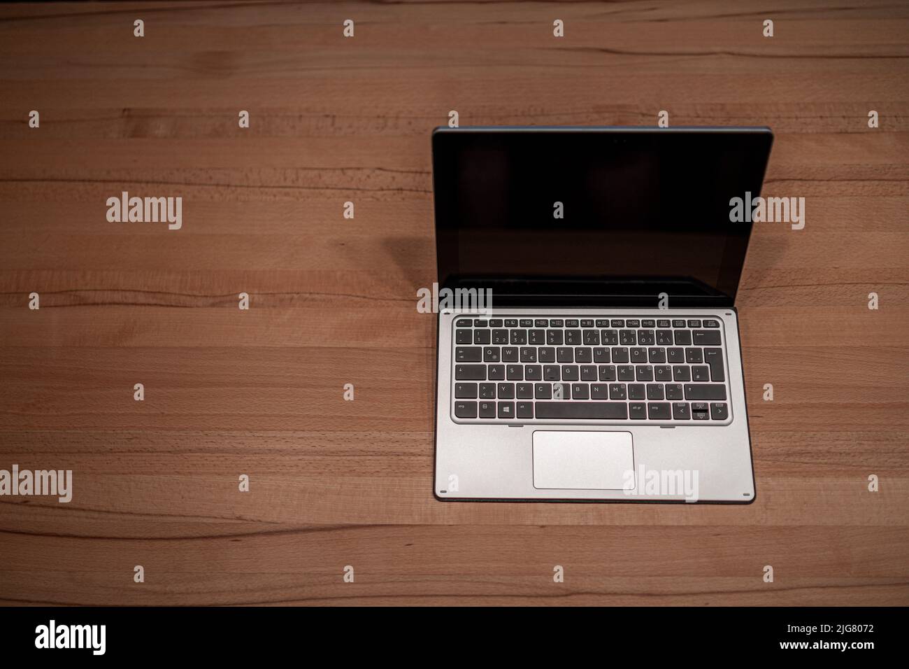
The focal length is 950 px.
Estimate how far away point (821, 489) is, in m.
0.884
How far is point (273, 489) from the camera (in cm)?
89.9
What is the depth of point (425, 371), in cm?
94.6
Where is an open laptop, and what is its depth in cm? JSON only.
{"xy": [591, 313], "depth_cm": 95.2}
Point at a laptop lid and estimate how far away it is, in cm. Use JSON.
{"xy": [593, 212], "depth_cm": 88.8}
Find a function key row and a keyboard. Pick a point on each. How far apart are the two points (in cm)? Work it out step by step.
Function key row: at (585, 322), depth ≈ 94.6 cm
Keyboard: at (588, 371), depth ≈ 92.5 cm
Gap across the image ≈ 4.7 cm
Depth gap = 94.6 - 92.5 = 2.1 cm
Distance = sqrt(gap across the image^2 + depth gap^2) = sqrt(4.7^2 + 2.1^2) = 5.1 cm
